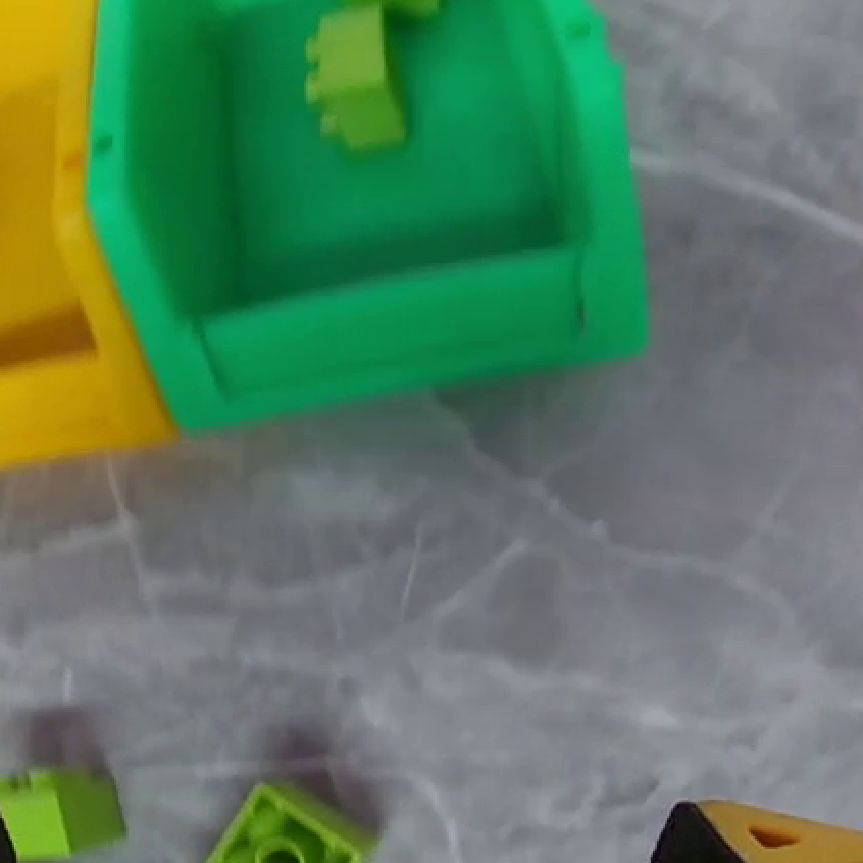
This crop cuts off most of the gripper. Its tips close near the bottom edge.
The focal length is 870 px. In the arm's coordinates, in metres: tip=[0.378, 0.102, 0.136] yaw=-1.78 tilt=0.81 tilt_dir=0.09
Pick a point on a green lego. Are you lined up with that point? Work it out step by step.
Green lego: at (290, 849)
Going straight down, the gripper lands at: (484, 759)
Error right in the picture ≈ -0.047 m
Error up in the picture ≈ -0.023 m
Picture right, in the arm's axes = (cos(yaw), sin(yaw)) = (cos(-1.78), sin(-1.78)) = (-0.208, -0.978)
Picture up, in the arm's axes = (-sin(yaw), cos(yaw)) = (0.978, -0.208)
Move = error right × picture right + error up × picture up = -0.047 × (-0.208, -0.978) + (-0.023) × (0.978, -0.208) = (-0.013, 0.051) m
Goal = tip + move = (0.378, 0.102) + (-0.013, 0.051) = (0.365, 0.153) m
Distance to move = √((-0.013)² + 0.051²) = 0.053 m
Lined up (within 0.02 m)? 0.053 ≥ 0.02, so no
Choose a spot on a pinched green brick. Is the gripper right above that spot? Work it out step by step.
Pinched green brick: at (62, 810)
Going straight down, the gripper lands at: (484, 759)
Error right in the picture ≈ -0.107 m
Error up in the picture ≈ -0.017 m
Picture right, in the arm's axes = (cos(yaw), sin(yaw)) = (cos(-1.78), sin(-1.78)) = (-0.208, -0.978)
Picture up, in the arm's axes = (-sin(yaw), cos(yaw)) = (0.978, -0.208)
Move = error right × picture right + error up × picture up = -0.107 × (-0.208, -0.978) + (-0.017) × (0.978, -0.208) = (0.006, 0.108) m
Goal = tip + move = (0.378, 0.102) + (0.006, 0.108) = (0.384, 0.210) m
Distance to move = √(0.006² + 0.108²) = 0.108 m
Lined up (within 0.02 m)? 0.108 ≥ 0.02, so no
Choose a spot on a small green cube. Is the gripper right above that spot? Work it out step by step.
Small green cube: at (351, 84)
Going straight down, the gripper lands at: (484, 759)
Error right in the picture ≈ -0.022 m
Error up in the picture ≈ 0.178 m
Picture right, in the arm's axes = (cos(yaw), sin(yaw)) = (cos(-1.78), sin(-1.78)) = (-0.208, -0.978)
Picture up, in the arm's axes = (-sin(yaw), cos(yaw)) = (0.978, -0.208)
Move = error right × picture right + error up × picture up = -0.022 × (-0.208, -0.978) + 0.178 × (0.978, -0.208) = (0.179, -0.016) m
Goal = tip + move = (0.378, 0.102) + (0.179, -0.016) = (0.557, 0.086) m
Distance to move = √(0.179² + (-0.016)²) = 0.180 m
Lined up (within 0.02 m)? 0.180 ≥ 0.02, so no
